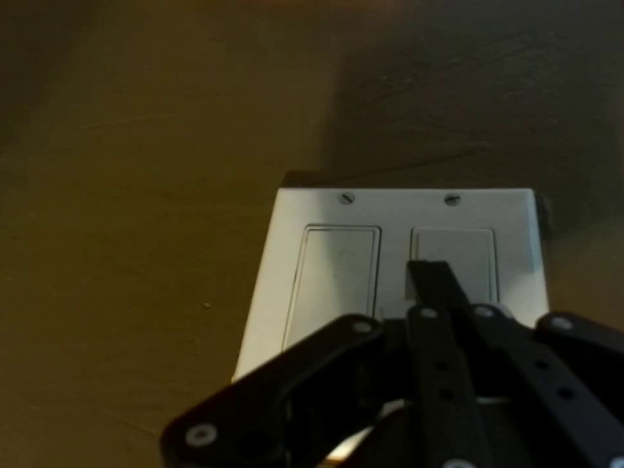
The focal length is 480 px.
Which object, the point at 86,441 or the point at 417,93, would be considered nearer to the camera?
the point at 86,441

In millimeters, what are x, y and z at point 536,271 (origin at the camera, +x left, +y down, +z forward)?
(-81, 14, 168)

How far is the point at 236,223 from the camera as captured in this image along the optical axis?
0.227m

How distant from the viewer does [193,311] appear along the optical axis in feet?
0.682

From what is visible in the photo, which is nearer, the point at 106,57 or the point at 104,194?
the point at 104,194

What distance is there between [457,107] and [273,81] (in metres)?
0.105

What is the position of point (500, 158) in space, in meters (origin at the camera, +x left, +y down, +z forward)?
(-0.085, -0.034, 0.212)

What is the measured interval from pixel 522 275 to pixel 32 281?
221 mm

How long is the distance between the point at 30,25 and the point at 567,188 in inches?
14.78

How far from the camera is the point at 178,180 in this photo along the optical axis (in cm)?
25.0

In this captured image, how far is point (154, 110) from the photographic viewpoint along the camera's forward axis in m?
0.283

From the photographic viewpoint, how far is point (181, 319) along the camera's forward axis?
20.7 cm

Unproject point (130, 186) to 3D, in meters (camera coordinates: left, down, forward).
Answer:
(0.094, -0.025, 0.255)

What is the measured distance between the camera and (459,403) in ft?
0.277

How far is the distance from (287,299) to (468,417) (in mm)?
111

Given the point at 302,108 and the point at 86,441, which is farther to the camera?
the point at 302,108

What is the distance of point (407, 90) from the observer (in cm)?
24.6

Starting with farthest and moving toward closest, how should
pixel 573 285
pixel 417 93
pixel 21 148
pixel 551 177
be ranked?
pixel 21 148, pixel 417 93, pixel 551 177, pixel 573 285

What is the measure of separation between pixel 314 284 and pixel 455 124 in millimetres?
108

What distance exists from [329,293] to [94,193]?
0.492 feet

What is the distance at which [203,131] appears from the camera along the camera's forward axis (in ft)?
0.868

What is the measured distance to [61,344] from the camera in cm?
21.5

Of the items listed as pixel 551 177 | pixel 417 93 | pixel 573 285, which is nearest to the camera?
pixel 573 285
